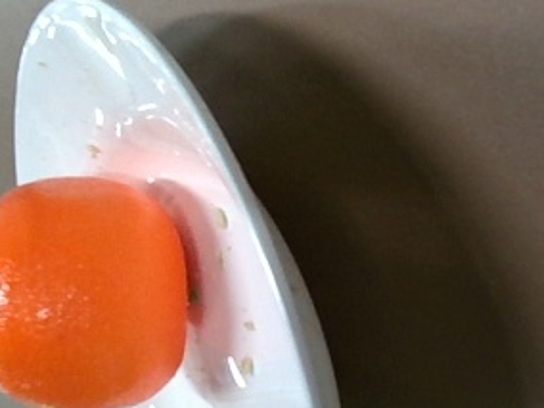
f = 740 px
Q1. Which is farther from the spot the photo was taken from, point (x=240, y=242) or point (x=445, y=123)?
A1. point (x=240, y=242)

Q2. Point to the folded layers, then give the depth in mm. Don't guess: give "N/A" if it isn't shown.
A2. N/A

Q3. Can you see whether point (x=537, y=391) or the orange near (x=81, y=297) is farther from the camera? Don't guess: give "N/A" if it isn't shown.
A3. orange near (x=81, y=297)

